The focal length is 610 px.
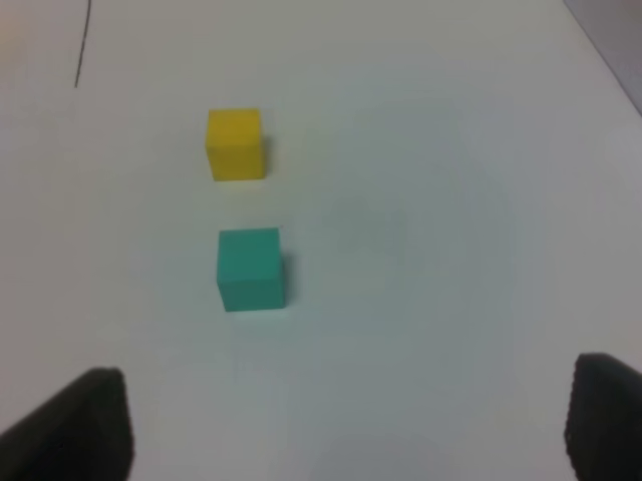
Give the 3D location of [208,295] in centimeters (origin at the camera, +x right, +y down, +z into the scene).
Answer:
(-7.7, 3.6, 41.2)

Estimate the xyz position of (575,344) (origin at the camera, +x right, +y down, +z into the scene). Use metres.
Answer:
(0.159, 0.065, 0.388)

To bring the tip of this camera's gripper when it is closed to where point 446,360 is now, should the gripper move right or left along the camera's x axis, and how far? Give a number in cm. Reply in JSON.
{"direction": "right", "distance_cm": 7.4}

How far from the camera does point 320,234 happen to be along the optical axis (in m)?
0.45

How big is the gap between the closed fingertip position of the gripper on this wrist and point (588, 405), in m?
0.05

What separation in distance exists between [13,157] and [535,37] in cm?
48.4

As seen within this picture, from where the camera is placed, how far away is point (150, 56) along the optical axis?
58.0 centimetres

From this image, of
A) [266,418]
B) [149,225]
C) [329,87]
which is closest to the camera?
[266,418]

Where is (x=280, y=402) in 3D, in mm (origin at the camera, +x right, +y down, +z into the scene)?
(-25, 96, 364)

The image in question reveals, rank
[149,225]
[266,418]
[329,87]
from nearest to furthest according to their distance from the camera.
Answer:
1. [266,418]
2. [149,225]
3. [329,87]

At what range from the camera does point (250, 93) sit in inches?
21.54

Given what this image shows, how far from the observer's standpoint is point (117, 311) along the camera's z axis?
404 mm

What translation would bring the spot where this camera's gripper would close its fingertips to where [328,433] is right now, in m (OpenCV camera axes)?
(0.001, 0.080, 0.232)

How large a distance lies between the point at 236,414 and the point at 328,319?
0.278ft

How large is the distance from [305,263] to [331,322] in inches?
2.03

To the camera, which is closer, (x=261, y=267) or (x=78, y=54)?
(x=261, y=267)

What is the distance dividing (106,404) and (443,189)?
39.3cm

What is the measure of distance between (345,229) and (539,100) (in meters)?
0.23

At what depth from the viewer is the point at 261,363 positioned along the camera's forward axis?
38.0 centimetres

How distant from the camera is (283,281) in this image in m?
0.42

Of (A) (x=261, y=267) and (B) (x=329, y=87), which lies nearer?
(A) (x=261, y=267)

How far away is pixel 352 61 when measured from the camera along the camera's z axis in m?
0.58

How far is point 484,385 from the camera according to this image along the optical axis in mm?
371

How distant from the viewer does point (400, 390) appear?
36.9 cm

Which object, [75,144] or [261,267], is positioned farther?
[75,144]

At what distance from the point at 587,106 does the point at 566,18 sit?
0.456 feet

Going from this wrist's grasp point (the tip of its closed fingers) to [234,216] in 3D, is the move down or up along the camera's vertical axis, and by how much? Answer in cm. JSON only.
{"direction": "up", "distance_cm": 4.8}
